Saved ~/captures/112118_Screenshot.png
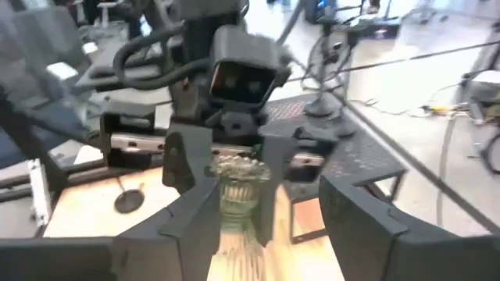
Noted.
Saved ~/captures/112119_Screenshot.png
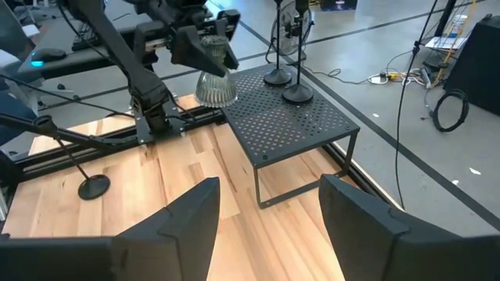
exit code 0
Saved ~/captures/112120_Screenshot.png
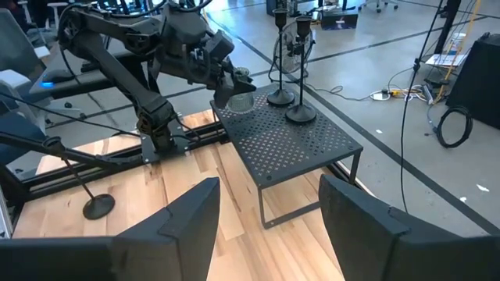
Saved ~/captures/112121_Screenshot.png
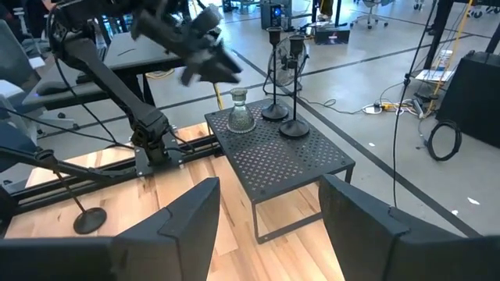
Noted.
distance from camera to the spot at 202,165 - 71.3 cm
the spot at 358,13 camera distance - 521.2 cm
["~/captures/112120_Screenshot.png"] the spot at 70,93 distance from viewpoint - 103.2 cm
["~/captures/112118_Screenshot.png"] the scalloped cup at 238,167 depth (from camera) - 16.0 cm
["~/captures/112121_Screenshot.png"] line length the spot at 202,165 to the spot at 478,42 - 443.1 cm
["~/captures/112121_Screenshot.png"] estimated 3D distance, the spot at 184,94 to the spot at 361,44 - 292.1 cm
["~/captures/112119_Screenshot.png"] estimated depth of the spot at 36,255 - 3.5 cm
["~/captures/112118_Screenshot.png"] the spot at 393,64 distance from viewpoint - 311.9 cm
